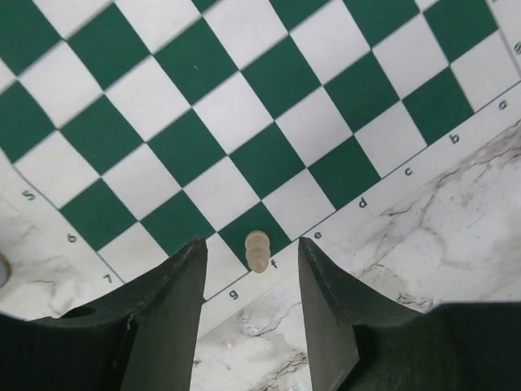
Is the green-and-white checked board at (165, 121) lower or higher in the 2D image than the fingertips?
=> higher
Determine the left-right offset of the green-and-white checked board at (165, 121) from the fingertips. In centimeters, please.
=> left 5.6 cm
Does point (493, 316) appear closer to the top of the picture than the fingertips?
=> no
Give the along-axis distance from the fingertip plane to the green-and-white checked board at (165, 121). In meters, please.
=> roughly 0.097 m
